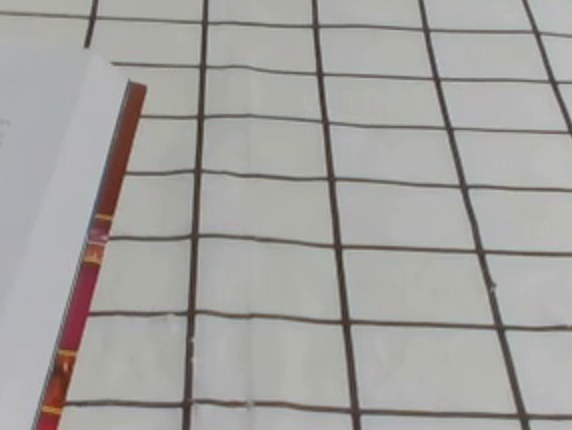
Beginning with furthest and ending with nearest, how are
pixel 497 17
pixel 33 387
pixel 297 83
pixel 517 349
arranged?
pixel 497 17 > pixel 297 83 > pixel 517 349 > pixel 33 387

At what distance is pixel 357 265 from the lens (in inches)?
16.32

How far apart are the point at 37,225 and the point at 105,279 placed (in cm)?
2.8

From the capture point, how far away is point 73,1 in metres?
0.557

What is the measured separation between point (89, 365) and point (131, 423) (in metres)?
0.027

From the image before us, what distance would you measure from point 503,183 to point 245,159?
9.8 centimetres

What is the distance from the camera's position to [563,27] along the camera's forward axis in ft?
1.874

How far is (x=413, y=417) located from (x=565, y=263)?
10.1 cm

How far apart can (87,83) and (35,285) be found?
12.7cm

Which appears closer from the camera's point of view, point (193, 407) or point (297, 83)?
point (193, 407)

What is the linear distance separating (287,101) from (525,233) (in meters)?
0.117

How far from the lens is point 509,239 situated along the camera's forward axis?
435 millimetres

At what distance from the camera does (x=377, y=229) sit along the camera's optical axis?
43.3cm

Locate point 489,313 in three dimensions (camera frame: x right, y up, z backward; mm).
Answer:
(67, -32, -400)

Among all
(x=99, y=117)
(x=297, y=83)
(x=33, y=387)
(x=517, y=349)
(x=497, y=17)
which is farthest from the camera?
(x=497, y=17)

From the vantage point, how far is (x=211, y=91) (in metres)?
0.501

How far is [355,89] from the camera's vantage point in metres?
0.512

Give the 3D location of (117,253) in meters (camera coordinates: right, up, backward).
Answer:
(-0.057, -0.013, -0.408)

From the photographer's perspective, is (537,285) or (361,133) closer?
(537,285)

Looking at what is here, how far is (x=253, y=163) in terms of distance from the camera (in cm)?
46.0

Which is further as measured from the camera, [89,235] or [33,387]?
[89,235]

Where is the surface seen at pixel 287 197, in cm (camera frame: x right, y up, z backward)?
(0.0, 0.7, -44.4)

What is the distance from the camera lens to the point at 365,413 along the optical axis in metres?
0.356
